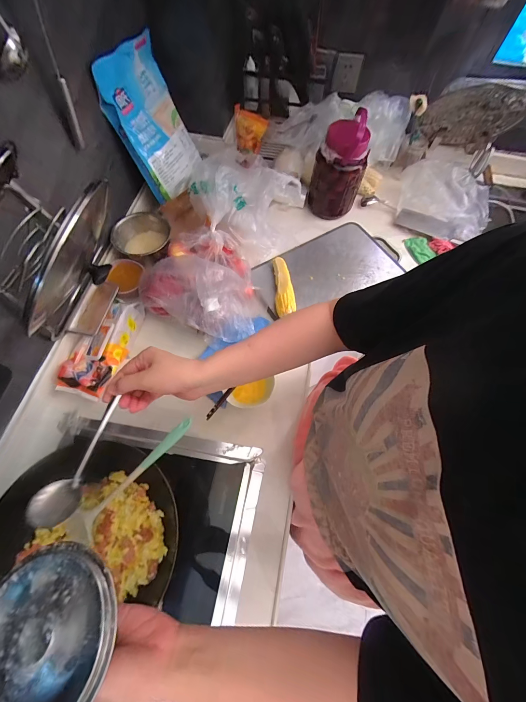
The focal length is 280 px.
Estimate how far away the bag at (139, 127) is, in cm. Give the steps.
Endpoints: (115, 48), (177, 195)
Real size ≈ 43.1 cm
Size in pixels = √((177 - 115)² + (195 - 48)²) = 160 px
Depth = focal length · real size / size in pixels = 280 · 43.1 / 160 = 75.4 cm
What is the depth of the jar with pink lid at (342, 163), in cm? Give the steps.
Endpoints: (358, 108), (334, 220)
Real size ≈ 33.3 cm
Size in pixels = √((358 - 334)² + (220 - 108)²) = 115 px
Depth = focal length · real size / size in pixels = 280 · 33.3 / 115 = 81.1 cm
